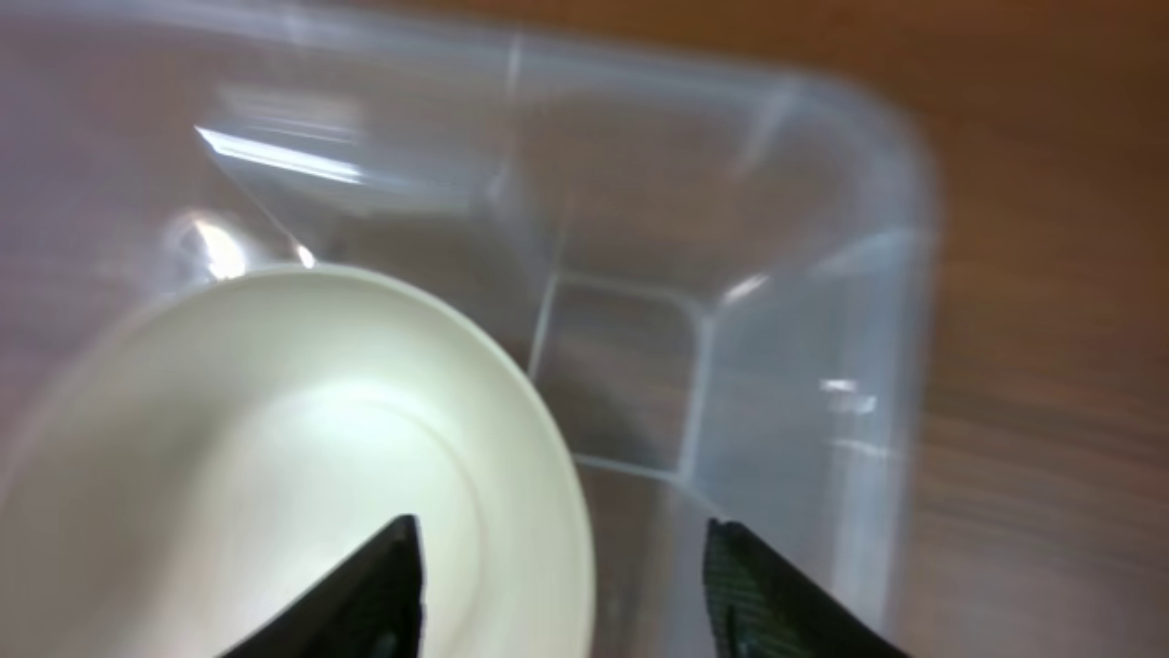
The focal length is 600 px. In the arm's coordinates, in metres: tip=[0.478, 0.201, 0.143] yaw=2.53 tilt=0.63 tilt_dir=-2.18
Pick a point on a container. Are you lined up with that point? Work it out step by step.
Container: at (654, 207)
Where the gripper would land, going straight down: (579, 500)
Error right in the image ~ 0.031 m
Error up in the image ~ 0.118 m
Image right, in the arm's axes = (cos(yaw), sin(yaw)) = (cos(2.53), sin(2.53)) = (-0.819, 0.574)
Image up, in the arm's axes = (-sin(yaw), cos(yaw)) = (-0.574, -0.819)
Move = error right * image right + error up * image up = 0.031 * (-0.819, 0.574) + 0.118 * (-0.574, -0.819) = (-0.093, -0.079) m
New position = tip + move = (0.478, 0.201) + (-0.093, -0.079) = (0.385, 0.122) m
Distance to move = sqrt((-0.093)**2 + (-0.079)**2) = 0.122 m
Lined up (within 0.02 m)? 0.122 >= 0.02, so no
